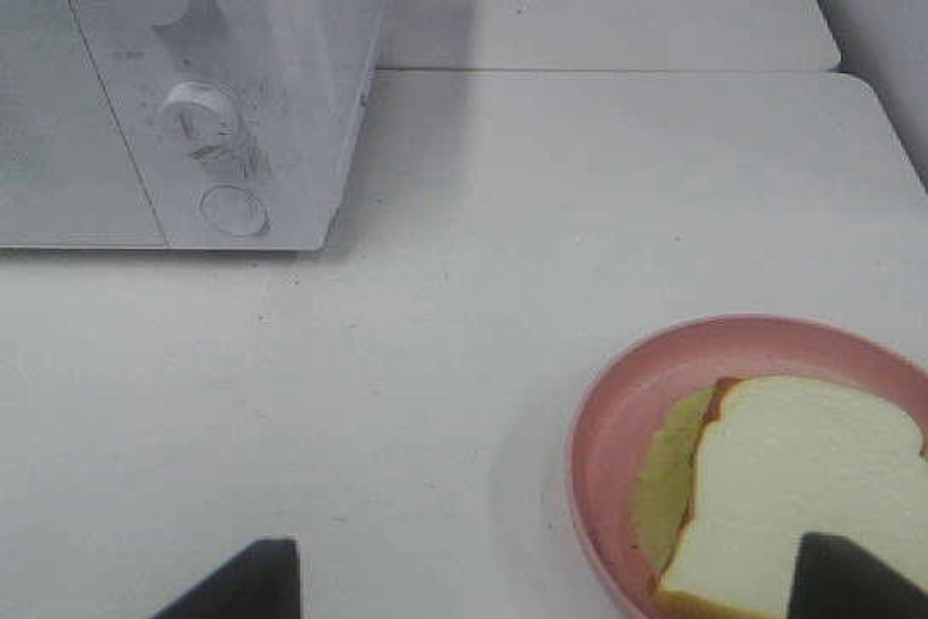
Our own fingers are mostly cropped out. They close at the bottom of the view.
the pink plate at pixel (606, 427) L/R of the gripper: right
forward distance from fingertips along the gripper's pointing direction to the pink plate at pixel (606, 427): 29.4 cm
